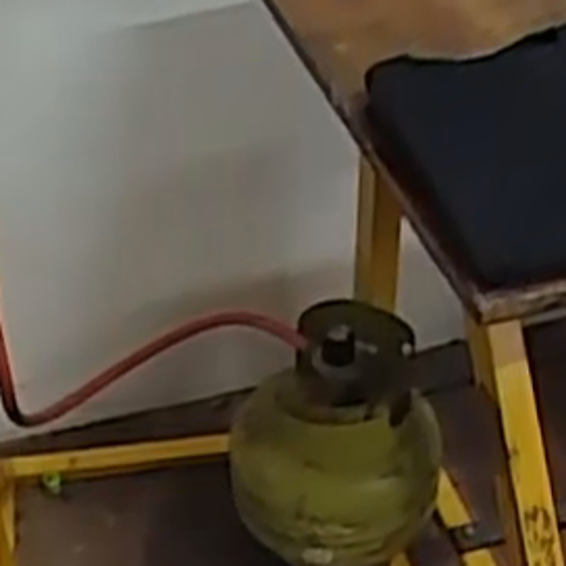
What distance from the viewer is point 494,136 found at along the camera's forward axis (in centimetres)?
115.7

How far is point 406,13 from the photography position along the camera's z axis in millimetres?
1449

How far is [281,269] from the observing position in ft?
6.68

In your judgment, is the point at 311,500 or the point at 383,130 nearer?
the point at 383,130

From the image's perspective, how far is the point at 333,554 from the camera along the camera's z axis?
5.334 ft

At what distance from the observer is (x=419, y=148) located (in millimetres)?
1142

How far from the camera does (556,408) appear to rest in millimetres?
2063

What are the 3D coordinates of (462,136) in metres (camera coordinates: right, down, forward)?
(0.149, -0.120, 1.157)

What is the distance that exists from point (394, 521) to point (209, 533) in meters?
0.27

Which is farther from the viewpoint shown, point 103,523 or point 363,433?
point 103,523

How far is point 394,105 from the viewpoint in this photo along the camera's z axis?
1.18m

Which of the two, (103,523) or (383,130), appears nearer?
(383,130)

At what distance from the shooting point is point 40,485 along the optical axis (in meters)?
1.93

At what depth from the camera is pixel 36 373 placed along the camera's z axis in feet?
6.60

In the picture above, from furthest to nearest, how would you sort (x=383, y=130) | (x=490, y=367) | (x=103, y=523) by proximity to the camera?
(x=103, y=523)
(x=490, y=367)
(x=383, y=130)

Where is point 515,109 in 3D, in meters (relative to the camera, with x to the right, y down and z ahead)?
(0.195, -0.145, 1.178)

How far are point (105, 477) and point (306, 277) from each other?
16.66 inches

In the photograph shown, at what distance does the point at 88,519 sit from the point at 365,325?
1.604ft

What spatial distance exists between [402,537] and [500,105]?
645 mm

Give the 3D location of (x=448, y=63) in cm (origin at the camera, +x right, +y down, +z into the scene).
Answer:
(14.5, -19.1, 123.3)

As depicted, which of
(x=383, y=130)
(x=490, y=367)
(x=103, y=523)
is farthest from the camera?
(x=103, y=523)

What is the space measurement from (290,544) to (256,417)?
0.16m

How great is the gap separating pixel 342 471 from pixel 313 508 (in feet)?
0.19
